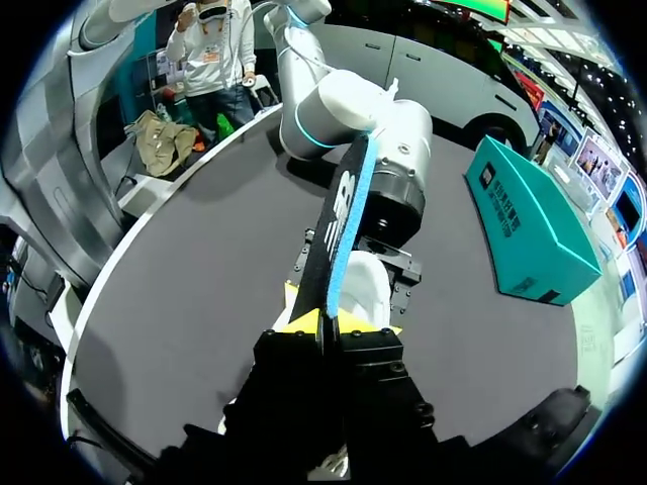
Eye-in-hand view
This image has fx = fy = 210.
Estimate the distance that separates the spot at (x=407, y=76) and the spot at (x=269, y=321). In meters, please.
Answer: 2.467 m.
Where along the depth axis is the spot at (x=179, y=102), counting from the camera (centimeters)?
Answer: 150.5 cm.
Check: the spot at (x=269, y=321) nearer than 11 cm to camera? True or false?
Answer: False.
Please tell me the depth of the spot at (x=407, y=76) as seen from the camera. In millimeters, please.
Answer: 1700 mm.
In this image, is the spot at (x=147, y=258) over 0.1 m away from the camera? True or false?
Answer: True.
